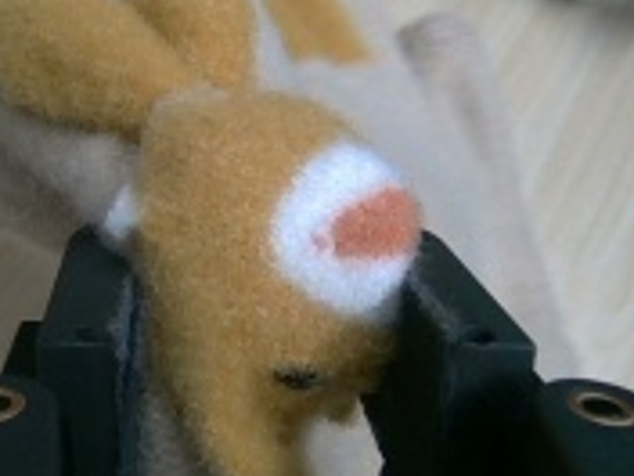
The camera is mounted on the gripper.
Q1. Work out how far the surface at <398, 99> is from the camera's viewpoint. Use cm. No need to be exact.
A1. 24

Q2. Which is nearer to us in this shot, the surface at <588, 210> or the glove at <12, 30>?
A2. glove at <12, 30>

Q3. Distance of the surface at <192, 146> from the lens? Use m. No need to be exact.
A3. 0.09

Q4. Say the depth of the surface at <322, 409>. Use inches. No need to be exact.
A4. 4

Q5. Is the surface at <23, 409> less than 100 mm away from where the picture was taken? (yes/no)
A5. yes

